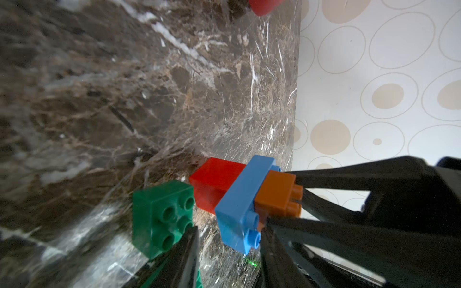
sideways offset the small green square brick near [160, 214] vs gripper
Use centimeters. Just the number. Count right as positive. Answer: -3.7
